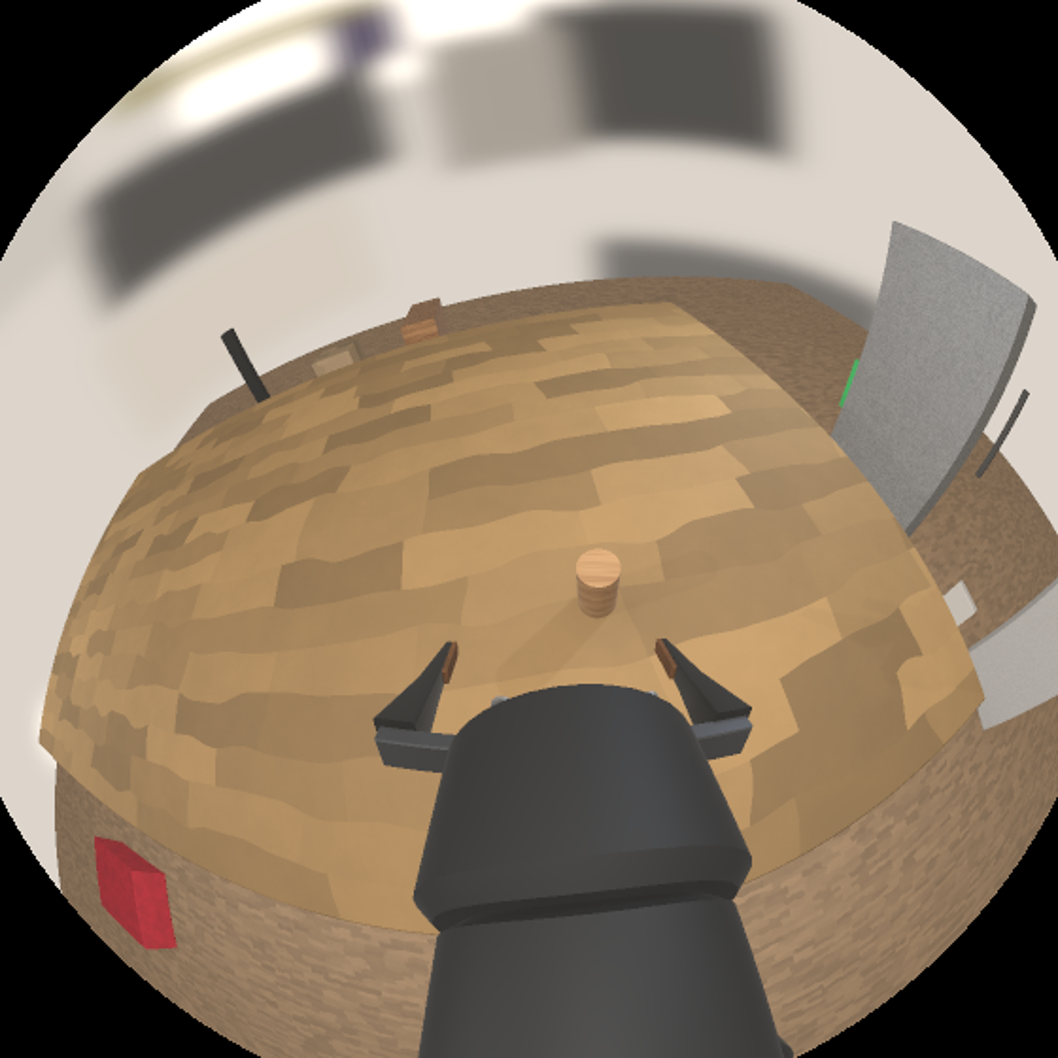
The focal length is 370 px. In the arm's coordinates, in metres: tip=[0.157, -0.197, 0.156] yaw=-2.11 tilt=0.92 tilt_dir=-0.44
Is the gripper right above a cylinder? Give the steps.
Cylinder: at (597, 582)
Going straight down, the gripper lands at: (570, 704)
Gap right in the image ≈ 0.023 m
Gap up in the image ≈ 0.067 m
Image right, in the arm's axes = (cos(yaw), sin(yaw)) = (cos(-2.11), sin(-2.11)) = (-0.513, -0.858)
Image up, in the arm's axes = (-sin(yaw), cos(yaw)) = (0.858, -0.513)
Move = gap right × image right + gap up × image up = 0.023 × (-0.513, -0.858) + 0.067 × (0.858, -0.513) = (0.046, -0.054) m
Goal = tip + move = (0.157, -0.197) + (0.046, -0.054) = (0.203, -0.251) m
Distance to move = √(0.046² + (-0.054)²) = 0.071 m
Lined up (within 0.02 m)? 0.071 ≥ 0.02, so no
